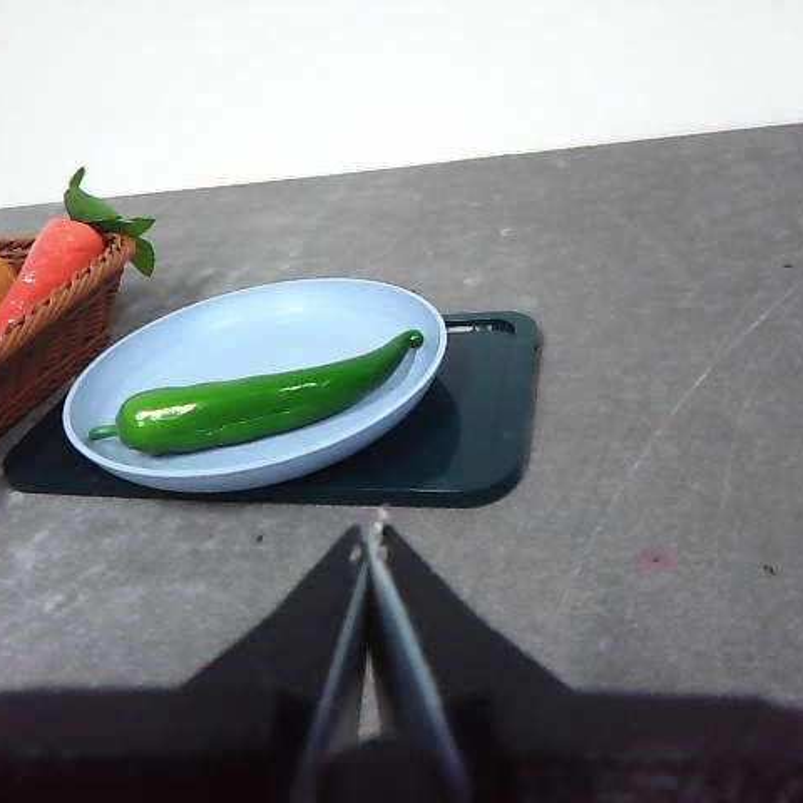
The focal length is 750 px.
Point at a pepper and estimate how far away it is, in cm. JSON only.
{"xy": [231, 410], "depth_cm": 35.8}
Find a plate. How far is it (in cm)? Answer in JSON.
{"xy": [301, 322], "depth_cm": 45.7}
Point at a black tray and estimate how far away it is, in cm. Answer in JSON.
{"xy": [454, 452], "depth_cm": 34.5}
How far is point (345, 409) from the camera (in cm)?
37.9
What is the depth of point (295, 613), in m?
0.096
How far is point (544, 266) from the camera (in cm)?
49.7
